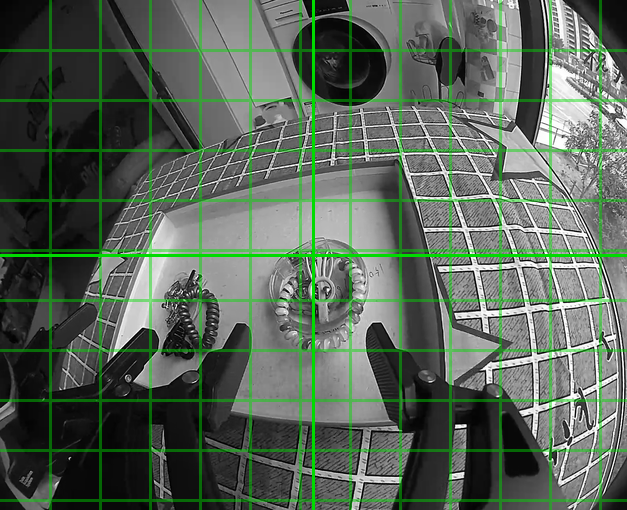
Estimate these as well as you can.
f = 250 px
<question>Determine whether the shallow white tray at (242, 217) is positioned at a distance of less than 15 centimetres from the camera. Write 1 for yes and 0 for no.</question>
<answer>0</answer>
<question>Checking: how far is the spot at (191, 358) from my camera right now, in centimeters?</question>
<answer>18.6 centimetres.</answer>
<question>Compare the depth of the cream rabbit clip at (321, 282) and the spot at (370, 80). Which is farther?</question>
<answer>The spot at (370, 80).</answer>
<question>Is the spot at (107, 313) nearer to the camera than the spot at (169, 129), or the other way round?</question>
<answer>The spot at (107, 313).</answer>
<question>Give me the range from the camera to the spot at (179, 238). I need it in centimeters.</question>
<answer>28.7 centimetres.</answer>
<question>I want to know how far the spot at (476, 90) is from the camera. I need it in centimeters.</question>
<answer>61.5 centimetres.</answer>
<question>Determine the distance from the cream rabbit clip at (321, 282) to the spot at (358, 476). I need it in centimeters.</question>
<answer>14.2 centimetres.</answer>
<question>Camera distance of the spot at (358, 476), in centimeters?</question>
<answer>11.0 centimetres.</answer>
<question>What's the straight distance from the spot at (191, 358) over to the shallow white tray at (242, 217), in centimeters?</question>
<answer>15.9 centimetres.</answer>
